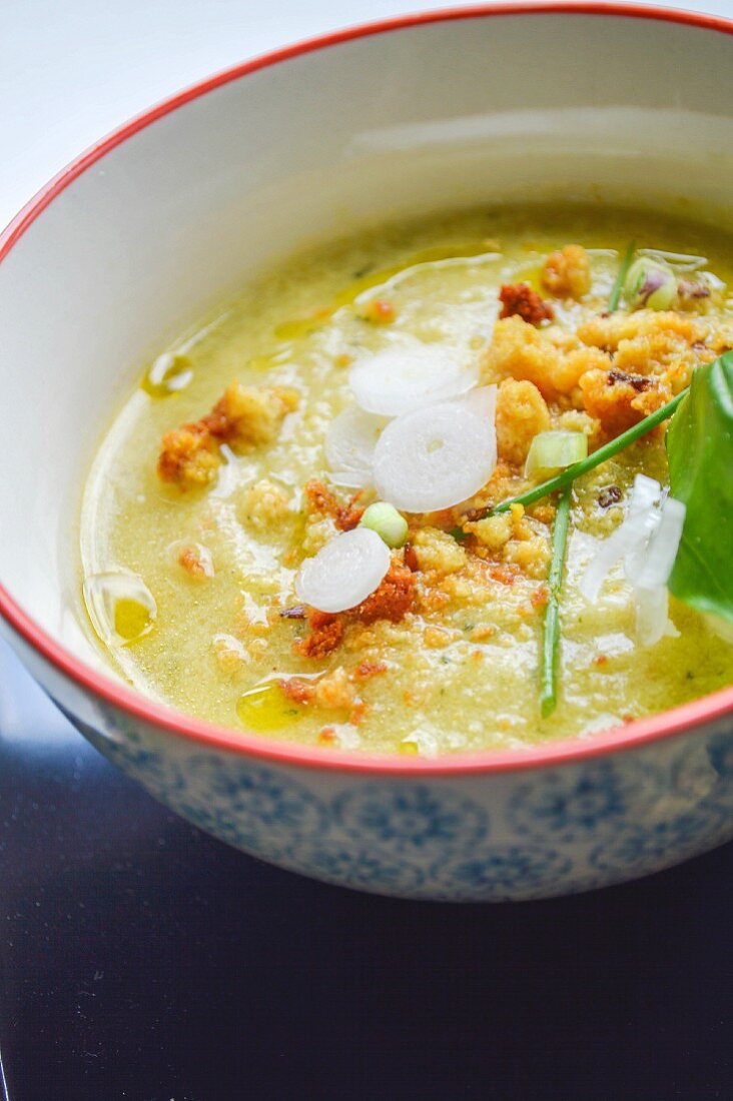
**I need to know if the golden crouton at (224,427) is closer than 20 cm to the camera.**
No

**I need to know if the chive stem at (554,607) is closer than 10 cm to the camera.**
No

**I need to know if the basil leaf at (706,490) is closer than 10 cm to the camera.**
No

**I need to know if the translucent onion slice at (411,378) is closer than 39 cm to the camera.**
Yes

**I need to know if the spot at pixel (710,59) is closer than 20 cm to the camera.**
No

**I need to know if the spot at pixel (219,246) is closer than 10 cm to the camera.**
No

